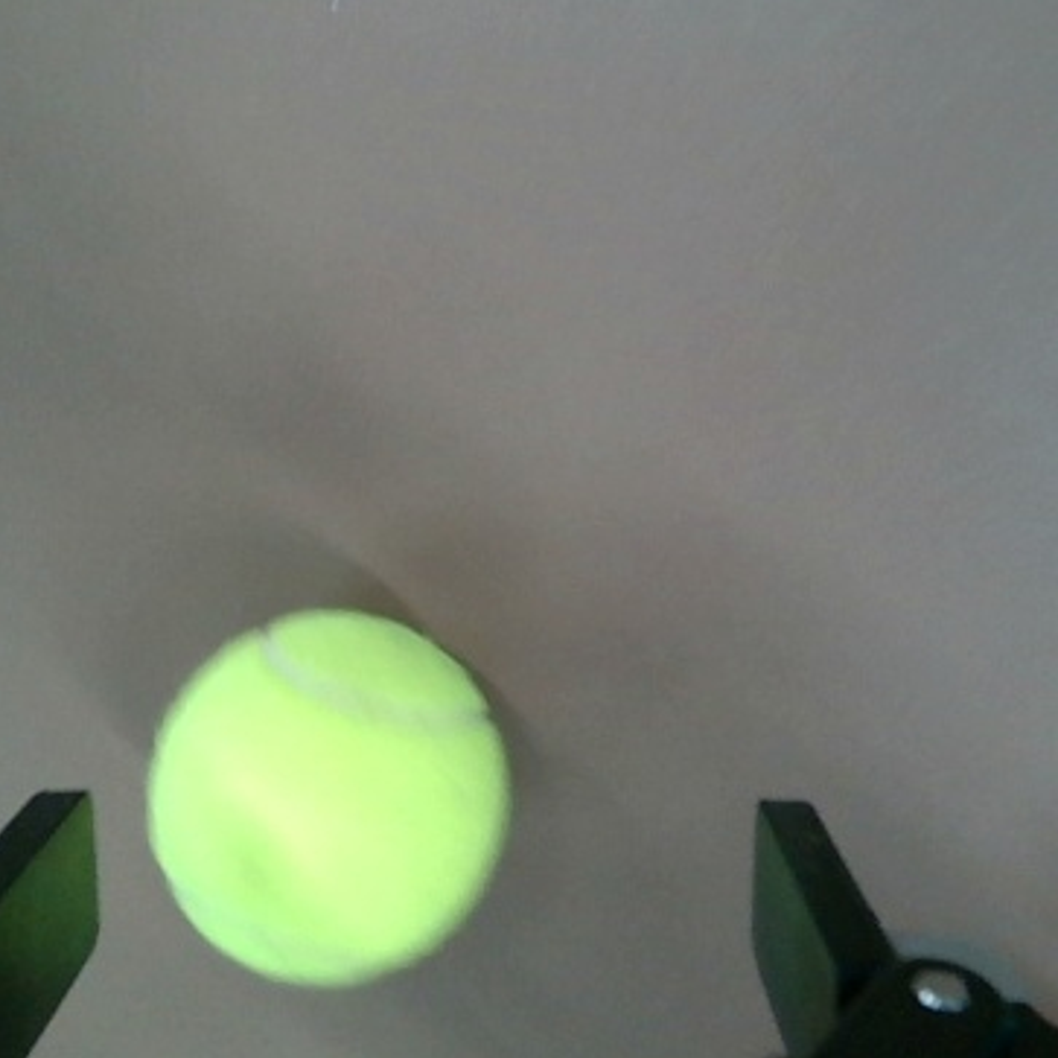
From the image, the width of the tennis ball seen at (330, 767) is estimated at 6.4 cm.
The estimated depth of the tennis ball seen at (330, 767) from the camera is 18.9 cm.
